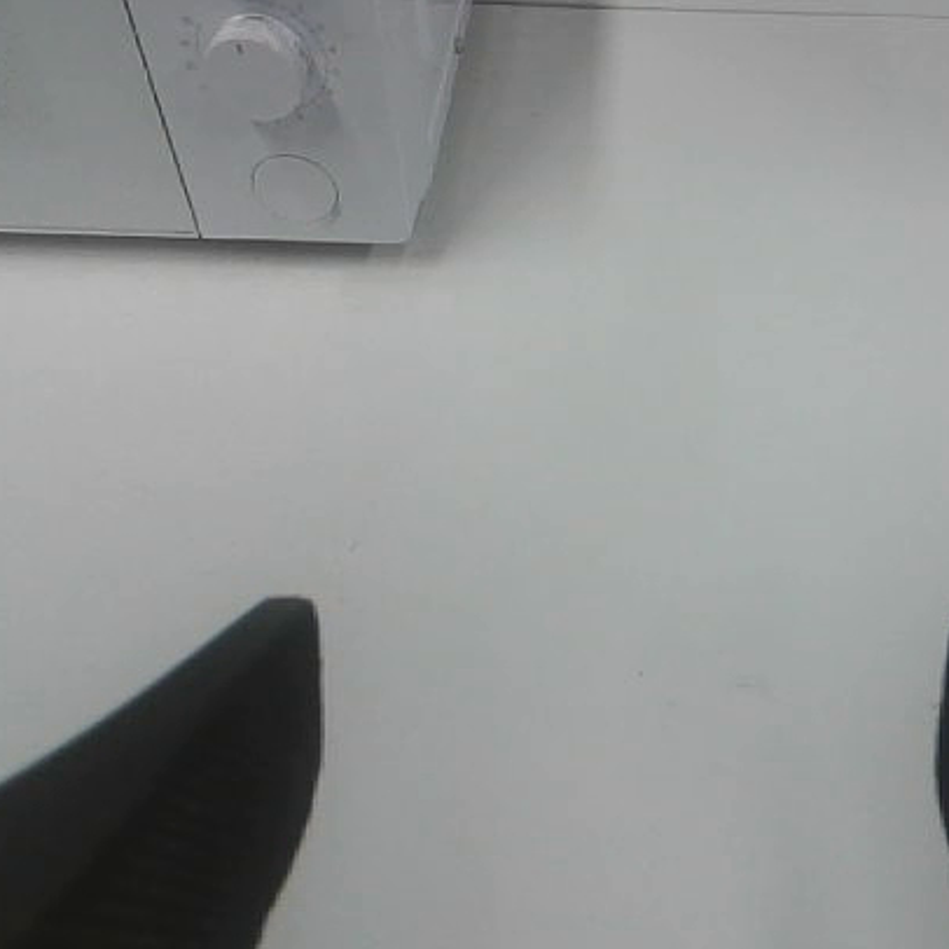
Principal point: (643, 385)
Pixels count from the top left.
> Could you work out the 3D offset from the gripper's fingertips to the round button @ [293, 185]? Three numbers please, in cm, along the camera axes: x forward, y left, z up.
(35.4, 14.2, 11.1)
